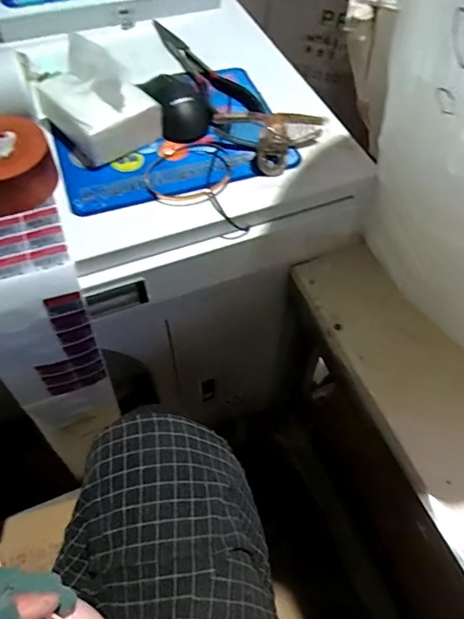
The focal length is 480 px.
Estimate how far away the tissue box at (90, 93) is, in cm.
53.6
